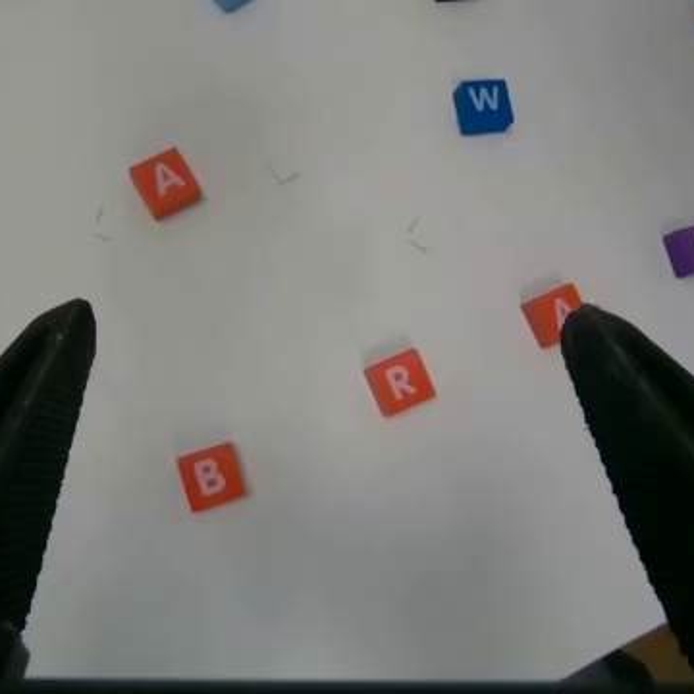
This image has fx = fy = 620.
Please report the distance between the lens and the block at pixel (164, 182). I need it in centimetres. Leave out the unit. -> 34.5
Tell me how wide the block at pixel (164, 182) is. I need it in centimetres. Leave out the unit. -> 3.0
